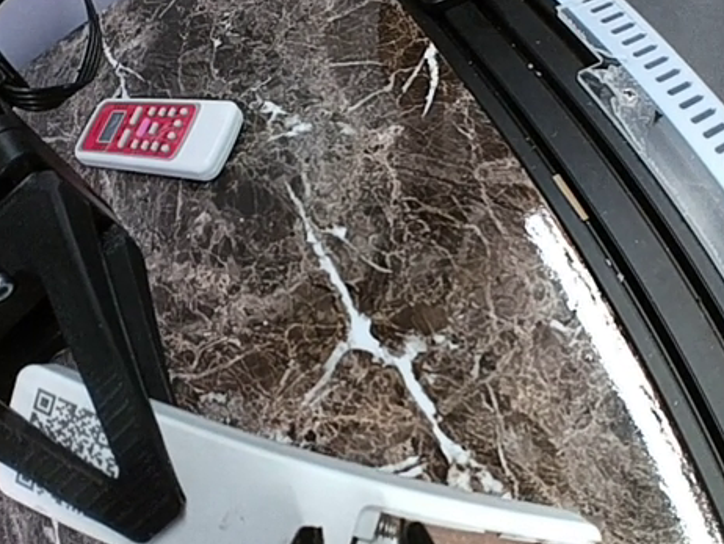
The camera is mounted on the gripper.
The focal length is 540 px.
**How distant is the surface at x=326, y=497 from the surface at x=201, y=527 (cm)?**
2.9

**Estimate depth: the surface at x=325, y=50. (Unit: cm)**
33.6

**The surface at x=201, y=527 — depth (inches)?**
4.2

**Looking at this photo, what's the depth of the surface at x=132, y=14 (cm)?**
42.6

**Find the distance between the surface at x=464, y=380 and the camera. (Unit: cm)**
23.9

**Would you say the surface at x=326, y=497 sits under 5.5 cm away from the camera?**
No

